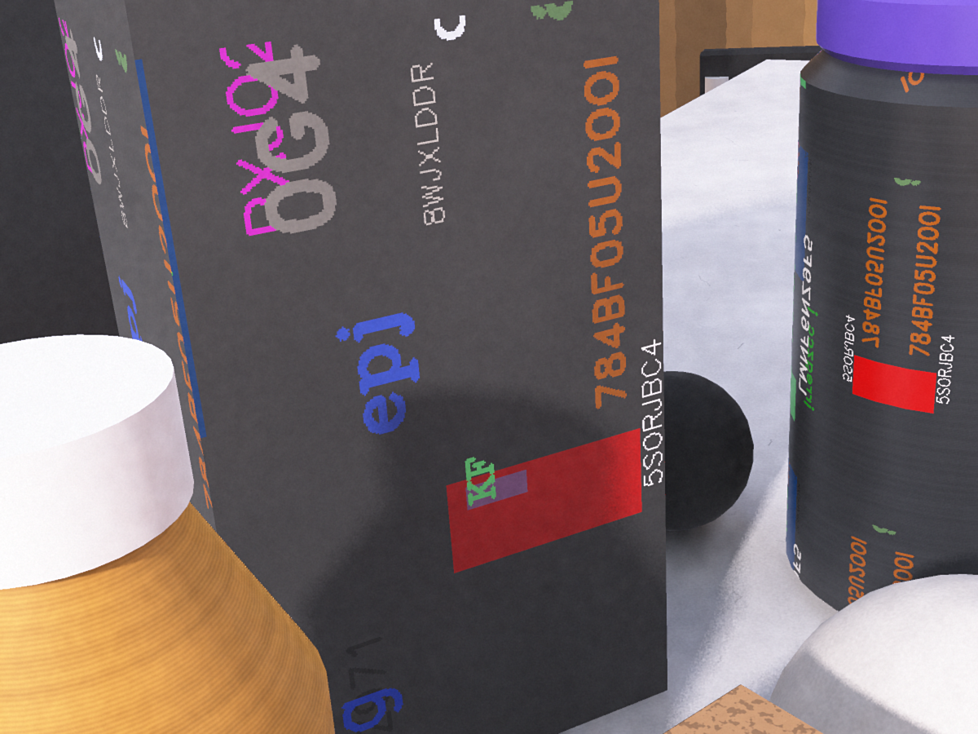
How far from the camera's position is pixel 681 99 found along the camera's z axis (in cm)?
282.2

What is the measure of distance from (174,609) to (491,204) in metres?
0.11

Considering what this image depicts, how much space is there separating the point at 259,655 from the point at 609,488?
130 millimetres

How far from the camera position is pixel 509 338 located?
229mm

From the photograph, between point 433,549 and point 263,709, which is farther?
point 433,549

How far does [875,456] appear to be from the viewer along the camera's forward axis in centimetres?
27.1

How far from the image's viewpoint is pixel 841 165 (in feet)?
0.84

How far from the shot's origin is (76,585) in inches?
4.65

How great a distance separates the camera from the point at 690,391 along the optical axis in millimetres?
325

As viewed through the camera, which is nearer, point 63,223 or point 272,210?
point 272,210

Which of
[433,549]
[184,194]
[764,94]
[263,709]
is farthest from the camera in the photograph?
[764,94]

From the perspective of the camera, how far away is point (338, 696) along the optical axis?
0.781 feet

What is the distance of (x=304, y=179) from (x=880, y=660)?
0.12 meters

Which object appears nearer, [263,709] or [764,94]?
[263,709]

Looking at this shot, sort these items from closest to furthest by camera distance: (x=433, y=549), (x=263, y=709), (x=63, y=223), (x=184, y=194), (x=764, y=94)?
(x=263, y=709) → (x=184, y=194) → (x=433, y=549) → (x=63, y=223) → (x=764, y=94)

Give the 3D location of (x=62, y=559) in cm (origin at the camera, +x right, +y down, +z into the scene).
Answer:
(-3.9, 1.8, 11.5)

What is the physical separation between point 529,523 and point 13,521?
143 millimetres

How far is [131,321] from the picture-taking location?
24.7 cm

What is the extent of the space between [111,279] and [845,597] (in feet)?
0.58

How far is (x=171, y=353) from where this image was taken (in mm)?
214

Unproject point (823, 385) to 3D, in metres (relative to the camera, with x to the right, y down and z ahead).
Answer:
(0.074, 0.004, 0.278)

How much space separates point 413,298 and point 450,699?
85 millimetres

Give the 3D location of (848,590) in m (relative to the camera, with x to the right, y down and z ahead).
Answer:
(0.082, 0.051, 0.288)
